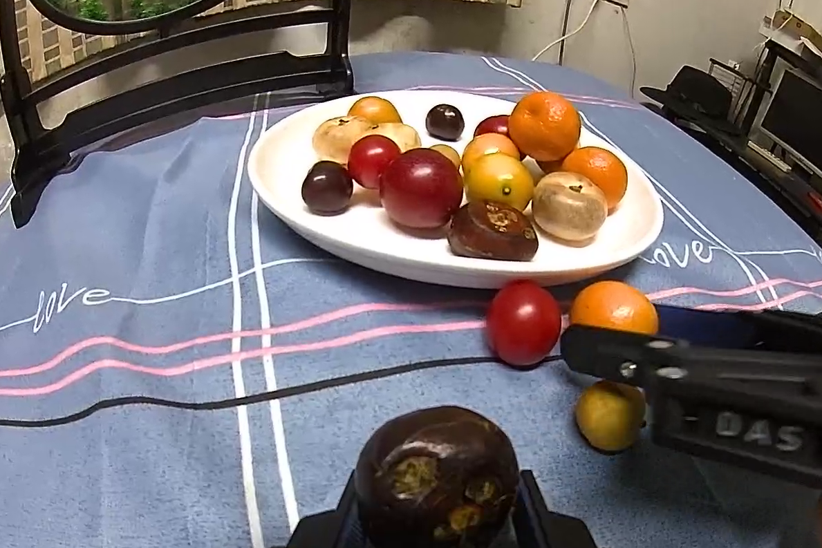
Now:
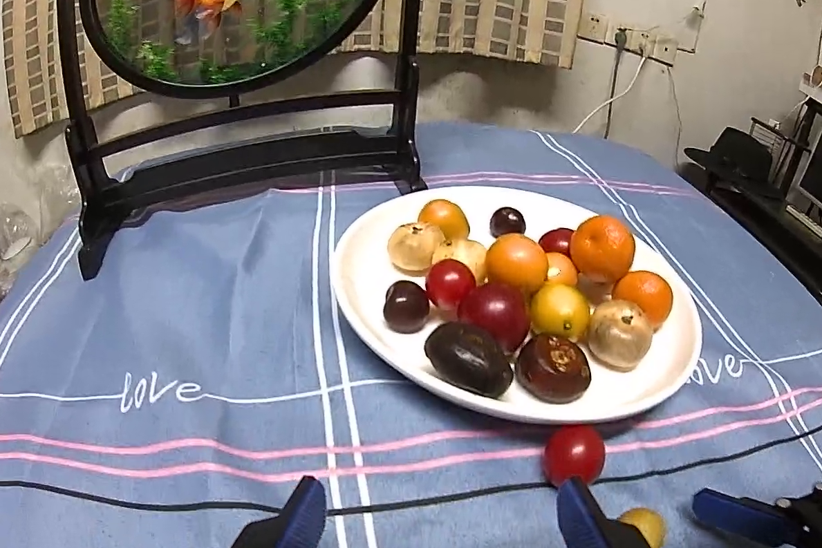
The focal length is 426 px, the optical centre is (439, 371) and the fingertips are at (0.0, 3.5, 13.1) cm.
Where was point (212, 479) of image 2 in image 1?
[105, 376]
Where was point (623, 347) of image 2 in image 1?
[572, 214]
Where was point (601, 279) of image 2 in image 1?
[545, 157]
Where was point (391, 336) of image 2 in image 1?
[310, 217]
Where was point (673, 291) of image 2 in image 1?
[627, 167]
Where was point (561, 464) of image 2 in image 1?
[508, 327]
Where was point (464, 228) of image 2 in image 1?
[395, 120]
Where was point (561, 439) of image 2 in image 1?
[505, 299]
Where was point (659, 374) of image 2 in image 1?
[617, 241]
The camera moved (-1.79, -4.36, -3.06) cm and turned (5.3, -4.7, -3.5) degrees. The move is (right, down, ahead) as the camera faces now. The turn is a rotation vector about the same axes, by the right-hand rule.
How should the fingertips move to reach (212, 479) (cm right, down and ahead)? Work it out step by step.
In image 1: (105, 376)
Lens distortion: too large to triangulate
Estimated depth ≈ 17.8 cm
Right of the camera ≈ -10.8 cm
Down from the camera ≈ 5.2 cm
Offset = (right, down, depth) − fingertips = (-10.8, 5.2, 17.8) − (0.0, 3.5, 13.1) = (-10.8, 1.7, 4.7) cm
Would the fingertips close on that exact spot? no
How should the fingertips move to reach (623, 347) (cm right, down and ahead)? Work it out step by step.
In image 1: (572, 214)
Lens distortion: too large to triangulate
Estimated depth ≈ 23.5 cm
Right of the camera ≈ 10.9 cm
Down from the camera ≈ -1.4 cm
Offset = (right, down, depth) − fingertips = (10.9, -1.4, 23.5) − (0.0, 3.5, 13.1) = (10.9, -4.9, 10.4) cm
Would the fingertips close on that exact spot? no
